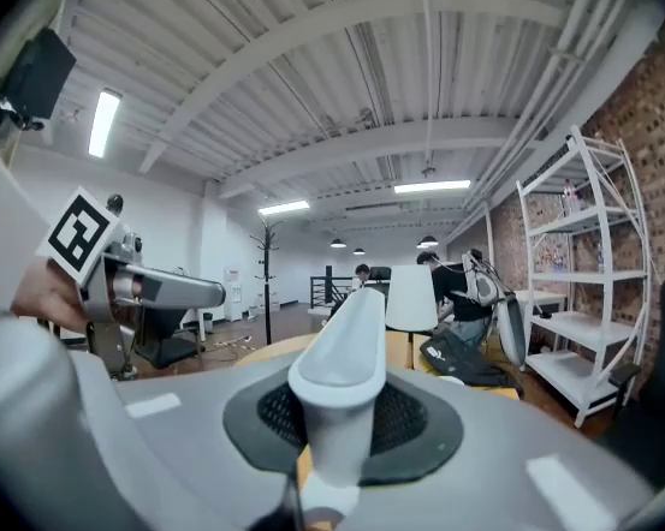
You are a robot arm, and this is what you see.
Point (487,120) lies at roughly 1.32 meters from the camera.
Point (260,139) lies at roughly 2.16 meters from the camera.
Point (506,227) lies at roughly 2.31 meters from the camera.
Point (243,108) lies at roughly 1.57 meters from the camera.
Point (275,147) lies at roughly 2.35 meters from the camera.
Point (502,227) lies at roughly 2.49 meters from the camera.
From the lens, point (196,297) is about 0.14 meters away.
